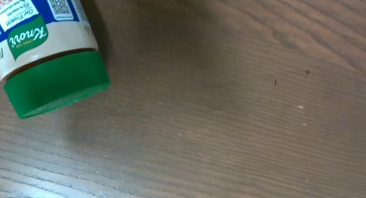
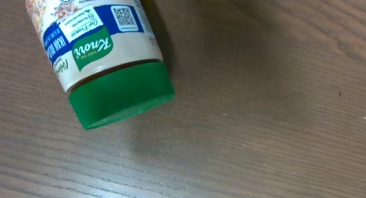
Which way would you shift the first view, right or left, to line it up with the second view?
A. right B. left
A
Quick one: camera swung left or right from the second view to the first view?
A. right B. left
A
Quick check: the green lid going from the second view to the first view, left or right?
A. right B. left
B
